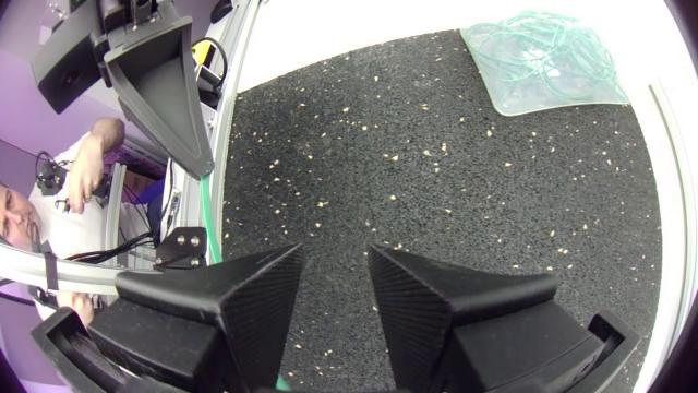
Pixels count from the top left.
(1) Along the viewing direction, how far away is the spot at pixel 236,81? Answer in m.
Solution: 0.382 m
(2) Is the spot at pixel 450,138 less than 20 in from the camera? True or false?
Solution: True
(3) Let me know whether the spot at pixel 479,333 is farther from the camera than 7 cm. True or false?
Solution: False
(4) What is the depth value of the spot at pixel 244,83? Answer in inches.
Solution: 15.0 in
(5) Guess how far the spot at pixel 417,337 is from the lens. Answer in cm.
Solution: 5.0 cm
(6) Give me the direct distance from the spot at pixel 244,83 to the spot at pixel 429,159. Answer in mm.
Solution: 327 mm
